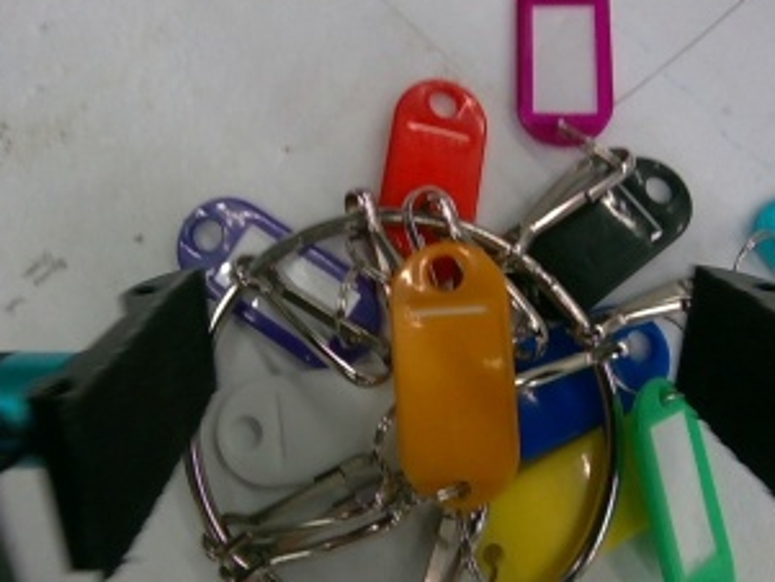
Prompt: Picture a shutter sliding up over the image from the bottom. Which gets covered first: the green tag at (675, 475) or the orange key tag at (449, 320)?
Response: The green tag

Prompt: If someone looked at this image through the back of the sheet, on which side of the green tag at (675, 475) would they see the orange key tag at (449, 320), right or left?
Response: Right

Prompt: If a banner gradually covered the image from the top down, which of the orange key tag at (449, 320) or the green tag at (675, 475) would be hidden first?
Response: The orange key tag

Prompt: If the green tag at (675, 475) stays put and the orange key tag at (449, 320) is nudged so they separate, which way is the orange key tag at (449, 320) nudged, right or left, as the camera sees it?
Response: Left

